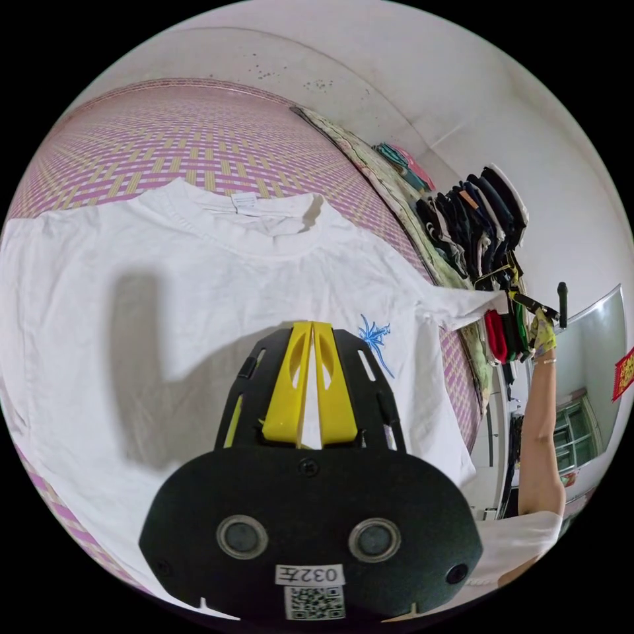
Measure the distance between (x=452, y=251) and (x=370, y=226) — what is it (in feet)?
1.681

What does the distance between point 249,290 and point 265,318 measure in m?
0.037

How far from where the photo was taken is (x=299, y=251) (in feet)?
0.844

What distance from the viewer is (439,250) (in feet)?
2.307

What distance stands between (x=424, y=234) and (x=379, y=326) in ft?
2.252

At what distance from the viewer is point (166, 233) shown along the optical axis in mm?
151

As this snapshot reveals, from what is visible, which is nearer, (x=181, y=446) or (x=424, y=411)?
(x=181, y=446)

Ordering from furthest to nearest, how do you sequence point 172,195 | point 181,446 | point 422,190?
point 422,190, point 172,195, point 181,446

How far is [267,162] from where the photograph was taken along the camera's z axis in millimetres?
325

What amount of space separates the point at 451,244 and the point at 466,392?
24.21 inches

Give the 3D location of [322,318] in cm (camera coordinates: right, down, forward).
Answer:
(0.4, -0.5, 23.7)

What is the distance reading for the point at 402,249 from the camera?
0.564 metres

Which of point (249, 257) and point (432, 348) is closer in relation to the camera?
point (249, 257)

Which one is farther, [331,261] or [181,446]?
[331,261]

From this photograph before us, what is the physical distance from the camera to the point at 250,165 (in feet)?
0.940

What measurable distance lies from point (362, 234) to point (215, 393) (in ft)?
1.350

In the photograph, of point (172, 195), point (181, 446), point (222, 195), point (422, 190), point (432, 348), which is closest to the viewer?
point (181, 446)

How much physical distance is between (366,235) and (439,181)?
2273 mm

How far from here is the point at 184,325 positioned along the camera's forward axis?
0.462 feet

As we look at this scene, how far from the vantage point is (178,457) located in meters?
0.099

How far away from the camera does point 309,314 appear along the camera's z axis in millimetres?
227

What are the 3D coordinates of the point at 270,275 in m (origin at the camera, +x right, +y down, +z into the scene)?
(-0.059, -0.057, 0.215)

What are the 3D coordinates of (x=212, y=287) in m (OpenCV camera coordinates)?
(-0.108, -0.035, 0.168)
